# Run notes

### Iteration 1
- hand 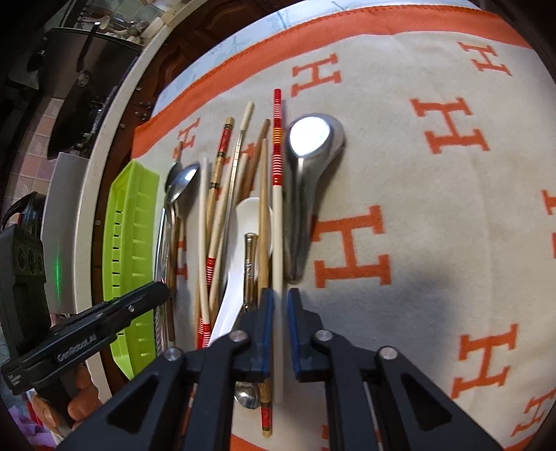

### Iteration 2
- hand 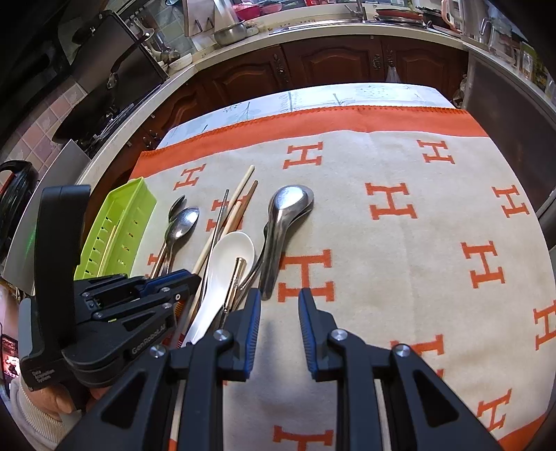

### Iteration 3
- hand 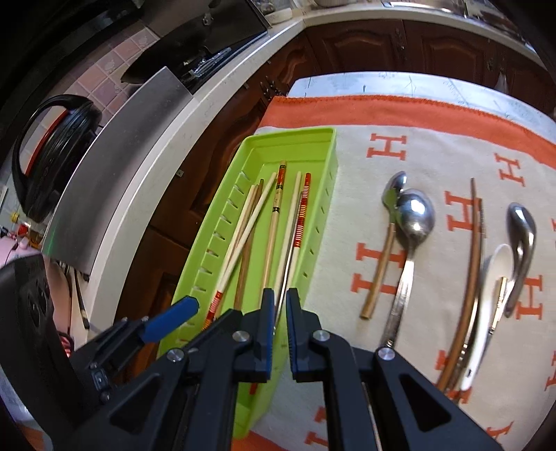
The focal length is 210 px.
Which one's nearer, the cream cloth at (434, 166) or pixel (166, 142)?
The cream cloth at (434, 166) is closest.
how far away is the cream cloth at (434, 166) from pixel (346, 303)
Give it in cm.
They're about 17.5 cm apart.
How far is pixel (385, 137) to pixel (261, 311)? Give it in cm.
Straight line: 24.3 cm.
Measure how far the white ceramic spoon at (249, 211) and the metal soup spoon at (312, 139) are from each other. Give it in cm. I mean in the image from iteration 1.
6.5 cm or so.
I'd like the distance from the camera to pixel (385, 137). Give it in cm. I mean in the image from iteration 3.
Maybe 21.7 cm.
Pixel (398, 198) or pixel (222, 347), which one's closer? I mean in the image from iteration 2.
Pixel (222, 347) sits closer.
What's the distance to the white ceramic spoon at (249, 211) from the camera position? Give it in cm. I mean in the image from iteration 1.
14.4 cm, roughly.
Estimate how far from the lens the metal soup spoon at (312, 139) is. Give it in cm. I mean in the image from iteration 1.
Somewhere near 11.6 cm.
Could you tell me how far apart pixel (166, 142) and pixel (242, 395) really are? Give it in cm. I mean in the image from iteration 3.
Roughly 32.5 cm in a straight line.
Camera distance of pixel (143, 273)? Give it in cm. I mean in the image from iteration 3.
Approximately 26.8 cm.
